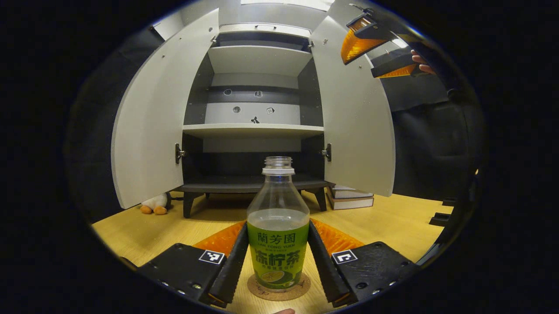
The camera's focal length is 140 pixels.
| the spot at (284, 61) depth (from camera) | 0.55 meters |
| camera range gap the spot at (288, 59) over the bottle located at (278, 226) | 0.42 meters |
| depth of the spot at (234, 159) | 0.65 meters |
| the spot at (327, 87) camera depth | 0.40 meters |
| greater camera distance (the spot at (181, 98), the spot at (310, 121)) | the spot at (310, 121) |
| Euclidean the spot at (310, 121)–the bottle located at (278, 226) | 0.57 meters |
